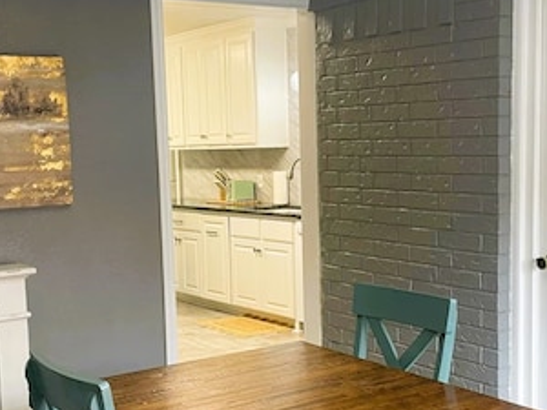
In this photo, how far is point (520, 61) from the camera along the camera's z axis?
3.43 m

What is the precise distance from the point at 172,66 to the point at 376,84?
402 centimetres

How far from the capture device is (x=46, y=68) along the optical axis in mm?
3514

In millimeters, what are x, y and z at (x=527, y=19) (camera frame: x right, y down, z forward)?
(976, -709, 3422)

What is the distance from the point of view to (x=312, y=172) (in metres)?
4.40

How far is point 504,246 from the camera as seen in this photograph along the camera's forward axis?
3431 mm

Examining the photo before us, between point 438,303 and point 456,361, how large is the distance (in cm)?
123

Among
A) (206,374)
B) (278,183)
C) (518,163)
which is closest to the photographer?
(206,374)

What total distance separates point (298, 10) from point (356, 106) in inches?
24.3

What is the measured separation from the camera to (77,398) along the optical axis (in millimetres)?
1747

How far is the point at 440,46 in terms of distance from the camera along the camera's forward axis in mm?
3663

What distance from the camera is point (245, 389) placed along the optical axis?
2273mm

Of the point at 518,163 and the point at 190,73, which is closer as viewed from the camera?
the point at 518,163

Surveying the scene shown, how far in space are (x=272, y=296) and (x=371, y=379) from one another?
419 cm

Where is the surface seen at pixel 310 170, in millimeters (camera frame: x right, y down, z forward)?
(187, -170, 4415)

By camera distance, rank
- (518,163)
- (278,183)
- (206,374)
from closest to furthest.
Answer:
(206,374)
(518,163)
(278,183)

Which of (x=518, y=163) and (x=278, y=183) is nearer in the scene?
(x=518, y=163)

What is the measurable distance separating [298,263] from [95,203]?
2.78 m

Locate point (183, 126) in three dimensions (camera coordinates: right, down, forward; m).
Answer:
(-0.77, -0.66, 7.61)

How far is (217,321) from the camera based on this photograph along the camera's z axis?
6906mm

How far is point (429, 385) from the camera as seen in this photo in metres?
2.28

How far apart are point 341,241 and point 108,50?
4.57ft

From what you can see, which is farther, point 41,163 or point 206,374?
point 41,163
